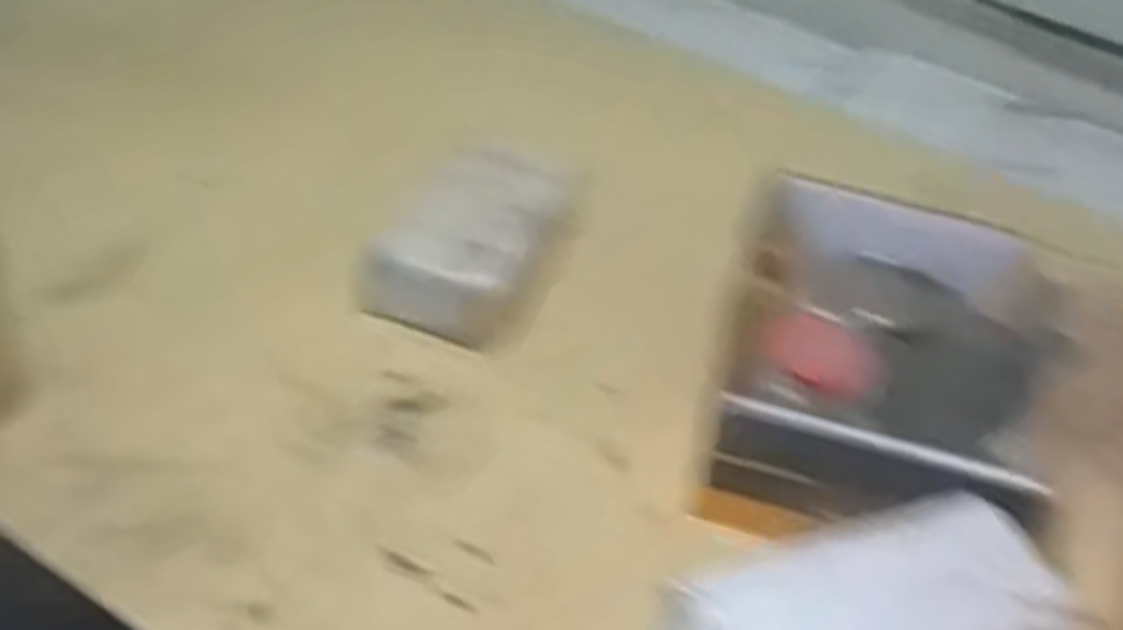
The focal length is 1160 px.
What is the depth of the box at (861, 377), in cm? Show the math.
Opposite edges: (725, 349), (1061, 349)
True span: about 23.7 cm
Span in the image = 1061 - 725 = 336 px
Distance = focal length * true span / span in the image = 1160 * 23.7 / 336 = 81.8 cm
